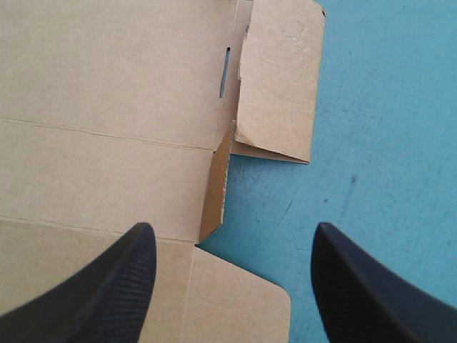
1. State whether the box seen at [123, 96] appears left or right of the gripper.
Left.
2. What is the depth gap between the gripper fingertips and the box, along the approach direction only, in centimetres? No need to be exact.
28 cm.
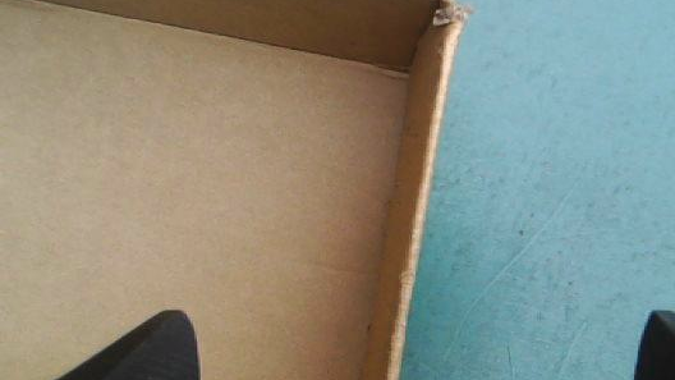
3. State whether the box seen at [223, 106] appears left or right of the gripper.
Left.
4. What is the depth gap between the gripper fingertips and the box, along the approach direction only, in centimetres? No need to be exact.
17 cm.
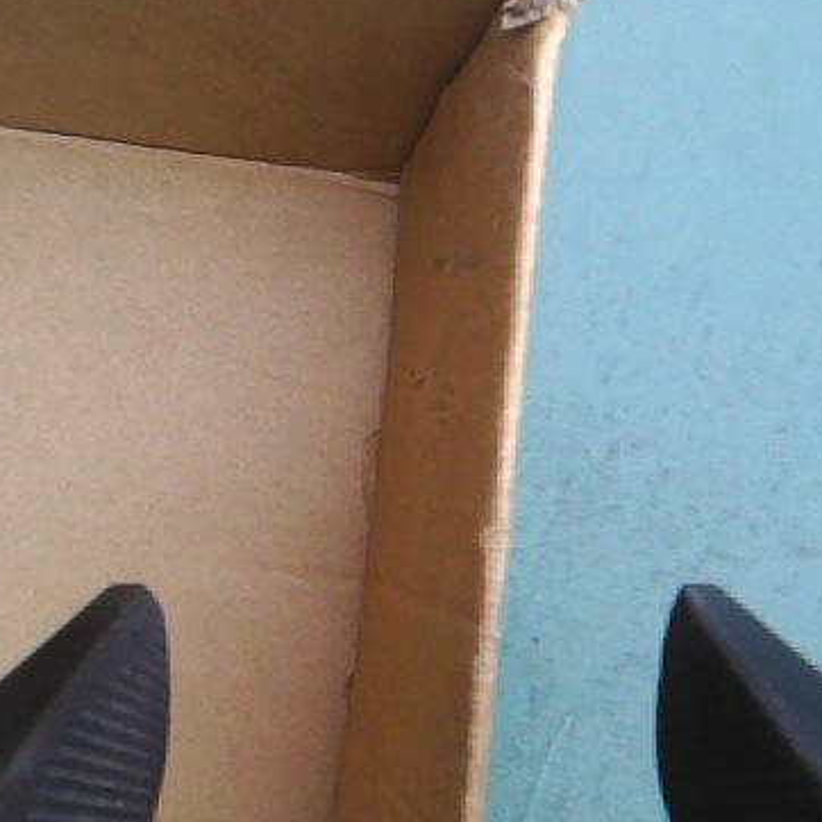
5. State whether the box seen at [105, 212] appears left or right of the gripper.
Left.
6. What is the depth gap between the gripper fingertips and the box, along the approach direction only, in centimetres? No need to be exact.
15 cm.
